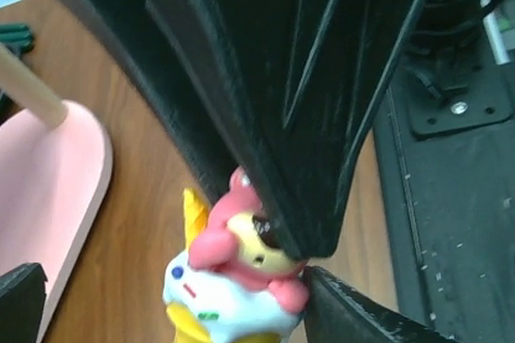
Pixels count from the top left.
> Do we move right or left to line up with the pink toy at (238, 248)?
right
